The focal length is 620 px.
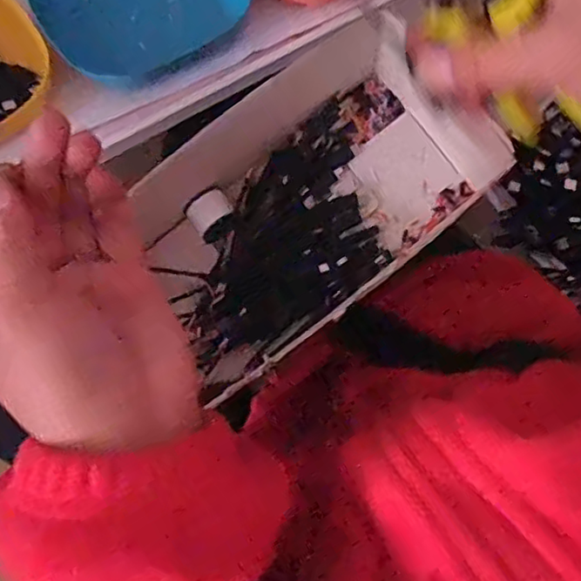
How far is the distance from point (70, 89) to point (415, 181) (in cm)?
24.5

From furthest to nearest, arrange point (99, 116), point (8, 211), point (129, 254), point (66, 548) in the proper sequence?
point (99, 116)
point (129, 254)
point (8, 211)
point (66, 548)

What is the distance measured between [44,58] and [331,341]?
26.8cm

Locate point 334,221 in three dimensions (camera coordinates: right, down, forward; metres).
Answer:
(0.032, -0.049, 0.443)

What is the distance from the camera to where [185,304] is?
419 mm

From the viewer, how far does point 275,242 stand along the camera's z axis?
0.44m

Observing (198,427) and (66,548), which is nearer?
(66,548)

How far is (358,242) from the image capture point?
1.446 feet

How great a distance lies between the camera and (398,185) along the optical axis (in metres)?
0.45

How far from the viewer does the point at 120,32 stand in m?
0.44

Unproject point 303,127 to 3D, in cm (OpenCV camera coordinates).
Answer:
(1.0, -11.8, 44.9)

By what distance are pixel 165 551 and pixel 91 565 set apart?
24 millimetres

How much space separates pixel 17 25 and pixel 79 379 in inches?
12.32

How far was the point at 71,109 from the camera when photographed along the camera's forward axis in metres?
0.42

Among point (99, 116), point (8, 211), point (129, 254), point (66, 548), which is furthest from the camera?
point (99, 116)

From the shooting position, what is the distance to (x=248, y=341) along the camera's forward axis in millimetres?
423

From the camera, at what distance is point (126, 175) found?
42.7 cm

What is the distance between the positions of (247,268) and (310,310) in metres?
0.05

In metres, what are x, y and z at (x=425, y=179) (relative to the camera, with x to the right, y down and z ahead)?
(0.098, -0.081, 0.447)

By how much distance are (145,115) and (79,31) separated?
0.236ft

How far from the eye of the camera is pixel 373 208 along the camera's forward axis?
0.45 metres

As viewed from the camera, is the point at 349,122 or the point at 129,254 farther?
the point at 349,122

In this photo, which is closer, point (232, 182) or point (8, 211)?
point (8, 211)
